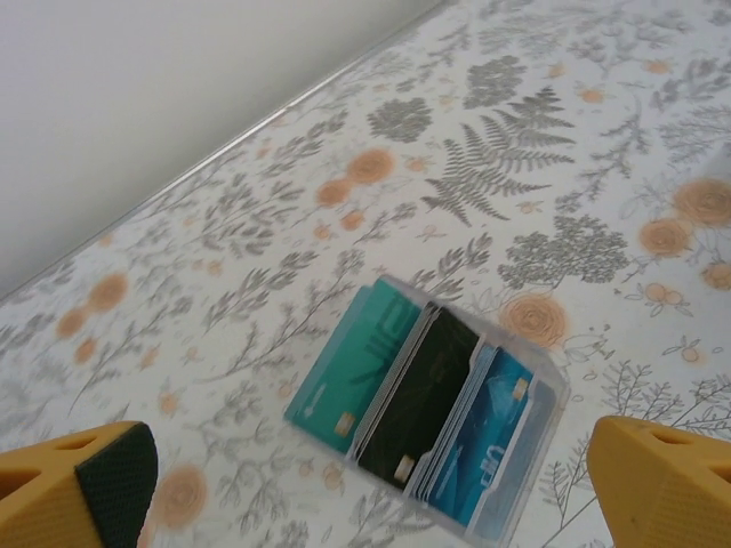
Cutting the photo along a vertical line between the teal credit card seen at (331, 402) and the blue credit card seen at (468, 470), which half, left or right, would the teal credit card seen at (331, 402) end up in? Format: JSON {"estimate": "left"}
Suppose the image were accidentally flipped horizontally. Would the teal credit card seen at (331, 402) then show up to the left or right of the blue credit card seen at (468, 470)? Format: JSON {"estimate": "right"}
